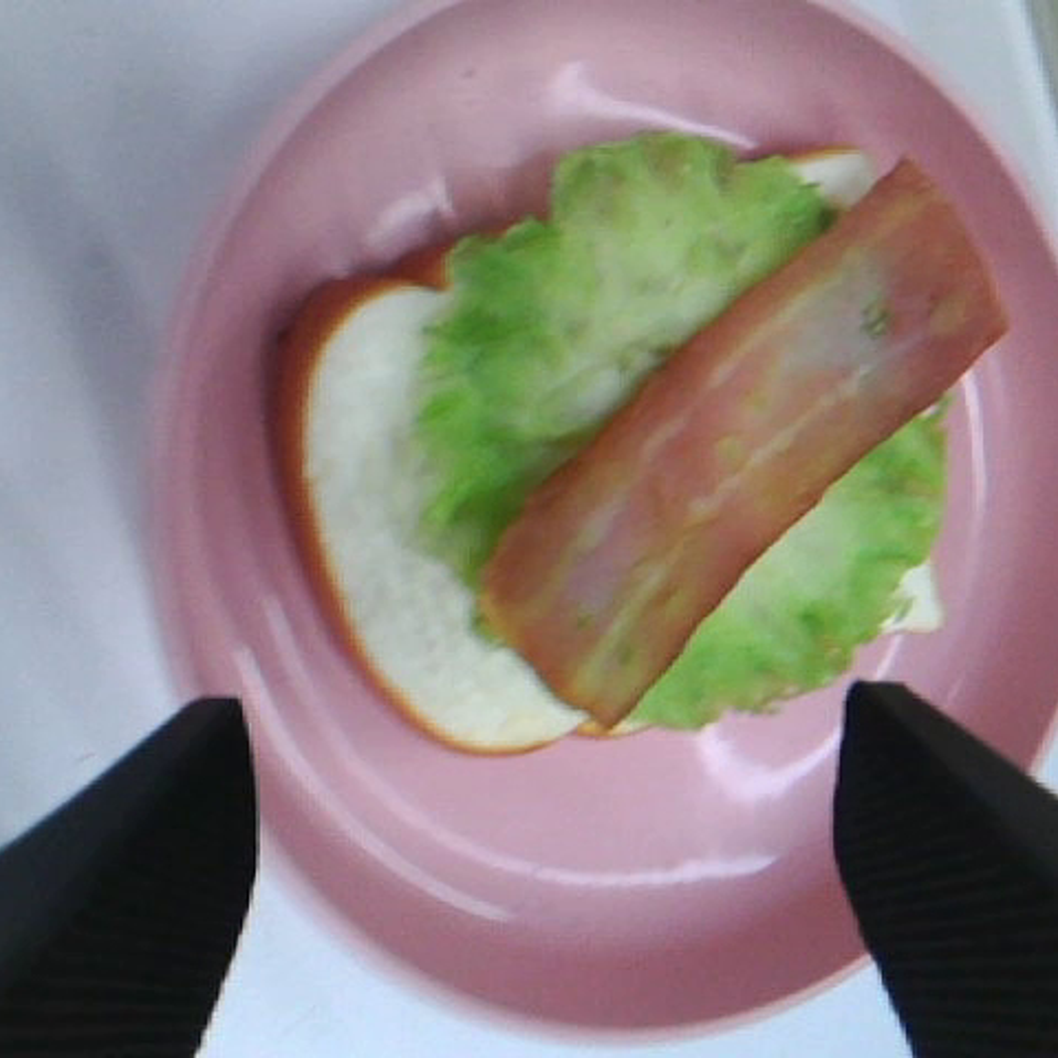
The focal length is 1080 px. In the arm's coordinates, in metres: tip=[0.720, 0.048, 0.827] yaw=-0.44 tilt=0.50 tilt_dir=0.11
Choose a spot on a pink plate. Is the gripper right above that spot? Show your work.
Pink plate: at (627, 882)
Spot straight below the gripper: (344, 615)
Gap right in the image ≈ 0.067 m
Gap up in the image ≈ -0.067 m
Image right, in the arm's axes = (cos(yaw), sin(yaw)) = (cos(-0.44), sin(-0.44)) = (0.905, -0.426)
Image up, in the arm's axes = (-sin(yaw), cos(yaw)) = (0.426, 0.905)
Move = gap right * image right + gap up * image up = 0.067 * (0.905, -0.426) + (-0.067) * (0.426, 0.905) = (0.032, -0.089) m
Target = tip + move = (0.720, 0.048) + (0.032, -0.089) = (0.752, -0.041) m
Distance to move = sqrt(0.032^2 + (-0.089)^2) = 0.095 m
Lined up (within 0.02 m)? 0.095 >= 0.02, so no
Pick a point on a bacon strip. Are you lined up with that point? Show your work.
Bacon strip: at (627, 545)
Spot straight below the gripper: (344, 615)
Gap right in the image ≈ 0.051 m
Gap up in the image ≈ 0.012 m
Image right, in the arm's axes = (cos(yaw), sin(yaw)) = (cos(-0.44), sin(-0.44)) = (0.905, -0.426)
Image up, in the arm's axes = (-sin(yaw), cos(yaw)) = (0.426, 0.905)
Move = gap right * image right + gap up * image up = 0.051 * (0.905, -0.426) + 0.012 * (0.426, 0.905) = (0.051, -0.011) m
Target = tip + move = (0.720, 0.048) + (0.051, -0.011) = (0.771, 0.037) m
Distance to move = sqrt(0.051^2 + (-0.011)^2) = 0.052 m
Lined up (within 0.02 m)? 0.052 >= 0.02, so no
